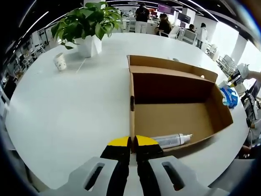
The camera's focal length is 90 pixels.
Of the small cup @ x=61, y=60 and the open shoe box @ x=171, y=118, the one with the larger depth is the small cup.
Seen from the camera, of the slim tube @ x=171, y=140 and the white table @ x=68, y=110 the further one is the white table.
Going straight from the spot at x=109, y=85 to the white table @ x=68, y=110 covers 16.0 centimeters.
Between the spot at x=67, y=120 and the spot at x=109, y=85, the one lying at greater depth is the spot at x=109, y=85.
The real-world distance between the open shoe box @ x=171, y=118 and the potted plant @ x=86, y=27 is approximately 46.2 centimeters.
